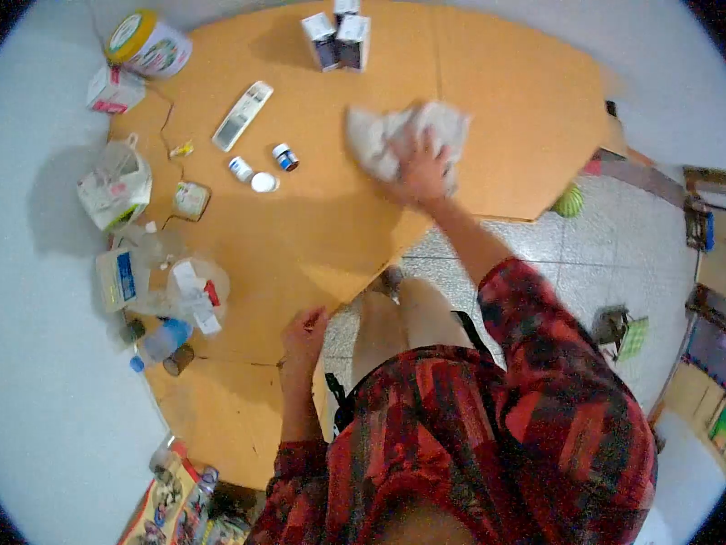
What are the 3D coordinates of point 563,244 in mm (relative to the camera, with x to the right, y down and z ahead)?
(1078, -154, 1205)

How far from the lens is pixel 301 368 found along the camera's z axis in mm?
408

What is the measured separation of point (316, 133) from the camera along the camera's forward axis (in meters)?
0.48

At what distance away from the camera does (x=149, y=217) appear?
50.3 cm

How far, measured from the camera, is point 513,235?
120.3 centimetres

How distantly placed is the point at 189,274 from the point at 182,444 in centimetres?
77.4

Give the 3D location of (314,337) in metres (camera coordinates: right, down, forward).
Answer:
(-0.077, 0.104, 0.433)

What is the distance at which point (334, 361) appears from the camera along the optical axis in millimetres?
1365

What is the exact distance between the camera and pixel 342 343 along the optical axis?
1.35 metres

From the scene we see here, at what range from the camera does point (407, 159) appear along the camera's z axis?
0.45 meters

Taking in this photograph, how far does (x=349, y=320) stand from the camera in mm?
1334

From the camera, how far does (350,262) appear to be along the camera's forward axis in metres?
0.54

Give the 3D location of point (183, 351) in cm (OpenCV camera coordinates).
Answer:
(-44.3, 19.5, 56.3)
